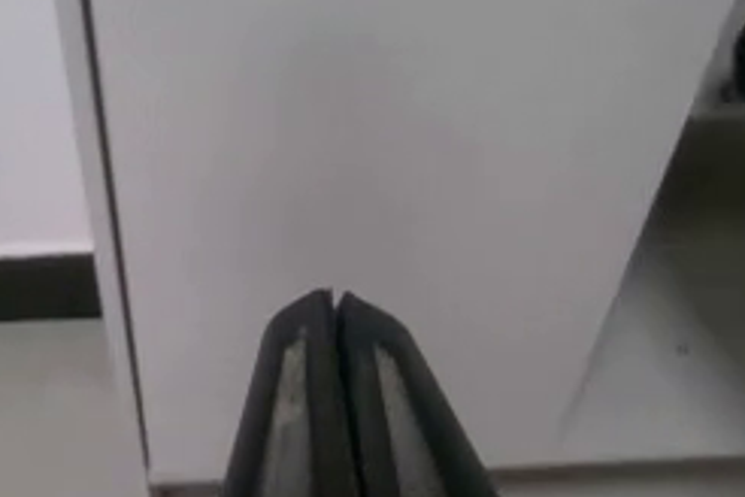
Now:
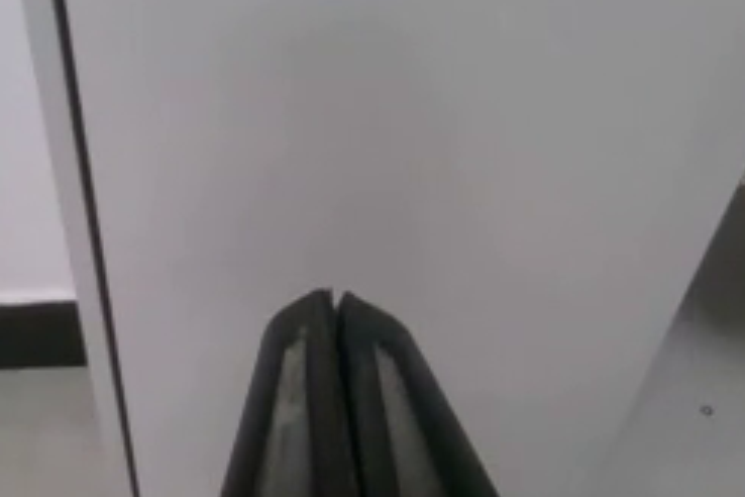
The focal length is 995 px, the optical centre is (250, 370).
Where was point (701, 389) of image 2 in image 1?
[675, 328]
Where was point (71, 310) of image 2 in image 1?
[87, 264]
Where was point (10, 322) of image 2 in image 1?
[26, 274]
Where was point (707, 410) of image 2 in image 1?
[680, 347]
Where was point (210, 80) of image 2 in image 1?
out of view
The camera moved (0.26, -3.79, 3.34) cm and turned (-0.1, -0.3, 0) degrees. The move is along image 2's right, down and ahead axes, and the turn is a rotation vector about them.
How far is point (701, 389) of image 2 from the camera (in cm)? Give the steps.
In image 1: (675, 328)
Lens distortion: small
Without the rotation = (675, 328) rotated by (0.1, 0.3, 0) degrees = (681, 326)
Disparity in y = 326 - 389 = -63 px
Pixels from centre = 326 - 370 = -44 px
Depth = (focal length * move down - pixels from centre * move ahead) / disparity = (995 * (-3.79) - (-44) * 3.34) / (-63) = (-3771.05 - (-146.96)) / (-63) = -3624.09 / (-63) = 57.5 cm
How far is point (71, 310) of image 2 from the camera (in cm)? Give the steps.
In image 1: (87, 264)
Lens distortion: small
Without the rotation = (87, 264) rotated by (0.1, 0.3, 0) degrees = (92, 262)
Disparity in y = 262 - 310 = -48 px
Pixels from centre = 262 - 370 = -108 px
Depth = (focal length * move down - pixels from centre * move ahead) / disparity = (995 * (-3.79) - (-108) * 3.34) / (-48) = (-3771.05 - (-360.72)) / (-48) = -3410.33 / (-48) = 71.0 cm
